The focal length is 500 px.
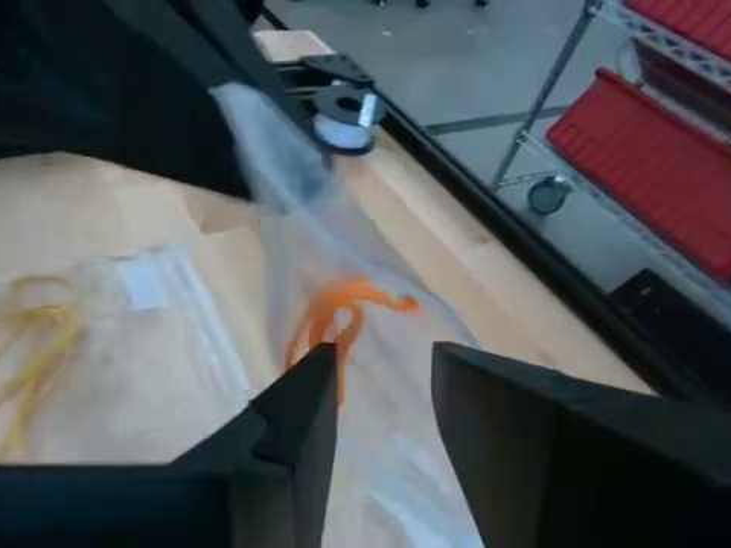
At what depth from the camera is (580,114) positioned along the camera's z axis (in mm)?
1255

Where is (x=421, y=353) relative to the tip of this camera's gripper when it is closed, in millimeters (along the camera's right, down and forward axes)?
(32, 33, 214)

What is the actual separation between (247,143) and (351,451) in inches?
8.44

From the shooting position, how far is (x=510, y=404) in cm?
7.4

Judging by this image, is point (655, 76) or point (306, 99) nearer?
point (306, 99)

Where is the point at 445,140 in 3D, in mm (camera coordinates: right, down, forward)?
(319, -537, 2016)

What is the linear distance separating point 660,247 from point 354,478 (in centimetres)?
109.9

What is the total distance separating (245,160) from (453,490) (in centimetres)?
23.2

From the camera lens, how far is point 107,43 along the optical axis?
0.082 m

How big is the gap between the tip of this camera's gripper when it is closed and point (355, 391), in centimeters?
18.9

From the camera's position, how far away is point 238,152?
90 mm

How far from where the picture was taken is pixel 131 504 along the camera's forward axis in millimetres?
34

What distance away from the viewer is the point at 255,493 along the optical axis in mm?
37

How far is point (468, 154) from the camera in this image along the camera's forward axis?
1.977 metres

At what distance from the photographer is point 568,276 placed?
15.48 inches

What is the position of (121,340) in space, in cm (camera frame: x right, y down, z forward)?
(-14.0, 3.8, 27.3)

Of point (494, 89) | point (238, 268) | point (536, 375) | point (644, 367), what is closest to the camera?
point (536, 375)

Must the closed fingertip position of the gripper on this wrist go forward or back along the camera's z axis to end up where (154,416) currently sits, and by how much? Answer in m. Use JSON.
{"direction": "forward", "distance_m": 0.139}

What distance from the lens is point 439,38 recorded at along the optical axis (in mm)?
2767

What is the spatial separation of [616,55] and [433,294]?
3.976ft

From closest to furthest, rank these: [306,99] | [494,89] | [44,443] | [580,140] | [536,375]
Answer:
[536,375], [44,443], [306,99], [580,140], [494,89]

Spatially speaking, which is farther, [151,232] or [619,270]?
[619,270]

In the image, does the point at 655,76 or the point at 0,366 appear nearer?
the point at 0,366

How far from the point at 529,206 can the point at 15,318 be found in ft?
5.661

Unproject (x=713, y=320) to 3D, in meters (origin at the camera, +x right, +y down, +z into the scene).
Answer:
(0.455, 0.061, 0.670)

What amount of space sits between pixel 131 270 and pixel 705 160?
119.1cm

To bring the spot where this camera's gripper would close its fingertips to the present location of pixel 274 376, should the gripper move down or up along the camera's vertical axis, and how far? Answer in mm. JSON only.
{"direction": "down", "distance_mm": 41}
